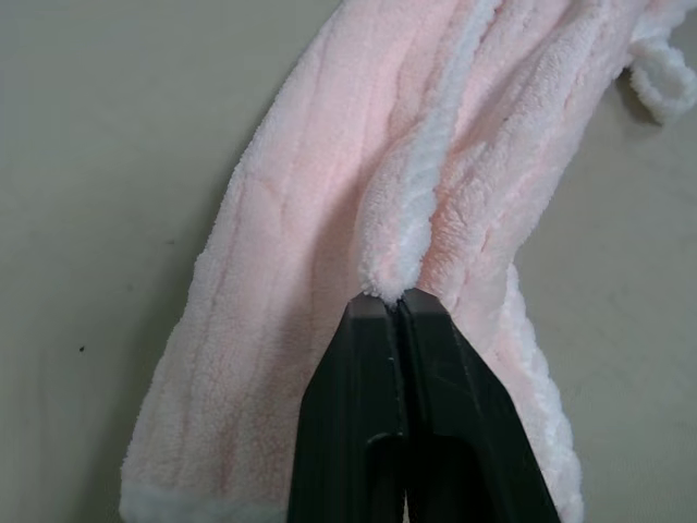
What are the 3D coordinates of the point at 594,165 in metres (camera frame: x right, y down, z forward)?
(0.088, -0.035, 0.152)

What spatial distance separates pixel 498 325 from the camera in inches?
4.65

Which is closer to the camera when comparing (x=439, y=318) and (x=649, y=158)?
(x=439, y=318)

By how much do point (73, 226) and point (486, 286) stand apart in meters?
0.137

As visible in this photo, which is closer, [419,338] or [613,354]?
[419,338]

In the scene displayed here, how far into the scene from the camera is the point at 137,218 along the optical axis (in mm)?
147

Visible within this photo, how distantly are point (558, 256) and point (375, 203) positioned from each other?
0.244 feet

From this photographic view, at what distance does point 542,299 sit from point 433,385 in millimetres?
84

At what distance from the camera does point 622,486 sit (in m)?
0.114

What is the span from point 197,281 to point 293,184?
0.129ft

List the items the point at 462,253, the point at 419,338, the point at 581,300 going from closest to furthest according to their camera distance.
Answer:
the point at 419,338 < the point at 462,253 < the point at 581,300

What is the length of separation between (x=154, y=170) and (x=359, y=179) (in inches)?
3.10

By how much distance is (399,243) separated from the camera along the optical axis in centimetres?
9.1

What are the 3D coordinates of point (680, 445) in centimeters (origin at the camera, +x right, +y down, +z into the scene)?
(9.3, 5.1, 11.8)

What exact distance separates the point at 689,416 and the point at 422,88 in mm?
126

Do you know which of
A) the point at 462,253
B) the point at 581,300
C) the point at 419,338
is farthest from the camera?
the point at 581,300

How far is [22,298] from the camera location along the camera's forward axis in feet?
0.455

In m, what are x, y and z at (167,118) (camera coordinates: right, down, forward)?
(-0.070, -0.056, 0.164)

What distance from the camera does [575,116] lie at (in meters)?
0.122

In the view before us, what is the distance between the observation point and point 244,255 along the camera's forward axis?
119 millimetres

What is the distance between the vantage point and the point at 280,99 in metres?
0.142

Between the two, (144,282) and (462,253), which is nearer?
(462,253)

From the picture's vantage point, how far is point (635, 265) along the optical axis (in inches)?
5.46
